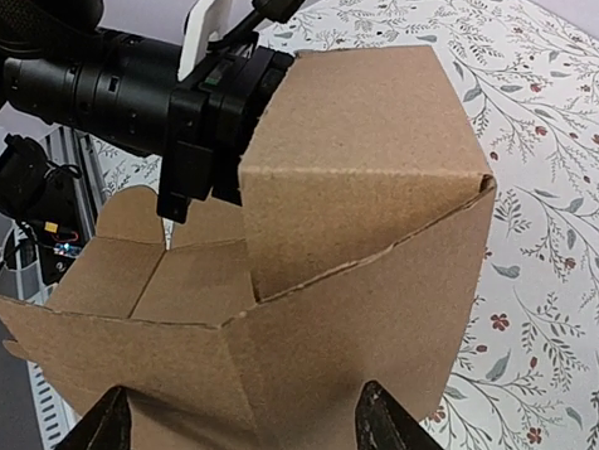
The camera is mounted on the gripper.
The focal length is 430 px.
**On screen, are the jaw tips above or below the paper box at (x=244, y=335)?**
below

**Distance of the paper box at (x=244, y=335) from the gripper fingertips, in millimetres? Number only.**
33

